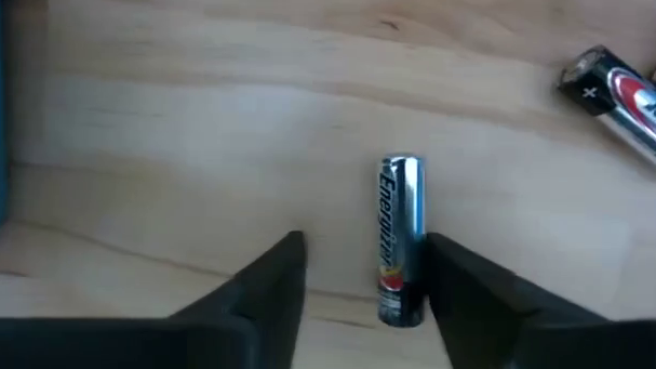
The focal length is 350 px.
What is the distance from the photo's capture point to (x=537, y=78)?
0.269 feet

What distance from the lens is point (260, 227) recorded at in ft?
0.272

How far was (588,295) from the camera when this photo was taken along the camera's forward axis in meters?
0.091

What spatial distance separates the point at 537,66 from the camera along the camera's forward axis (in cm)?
8.1

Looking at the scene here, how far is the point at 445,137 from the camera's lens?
84mm

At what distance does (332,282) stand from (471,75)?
0.195ft

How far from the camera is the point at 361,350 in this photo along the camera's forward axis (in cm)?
9.2

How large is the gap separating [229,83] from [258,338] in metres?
0.055

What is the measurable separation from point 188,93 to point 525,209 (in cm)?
8.6

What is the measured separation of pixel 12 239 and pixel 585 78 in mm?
138

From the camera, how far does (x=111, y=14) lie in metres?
0.078

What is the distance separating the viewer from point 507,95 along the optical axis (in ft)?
0.270

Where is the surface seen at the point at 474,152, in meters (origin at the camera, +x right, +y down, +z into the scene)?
(0.035, -0.008, 0.084)

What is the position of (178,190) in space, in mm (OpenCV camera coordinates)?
(-34, 1, 79)

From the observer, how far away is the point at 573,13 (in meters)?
0.080

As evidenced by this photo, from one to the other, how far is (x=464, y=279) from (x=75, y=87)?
0.098 metres

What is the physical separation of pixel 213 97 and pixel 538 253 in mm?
89

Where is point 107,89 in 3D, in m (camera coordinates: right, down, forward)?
(-0.050, -0.022, 0.080)
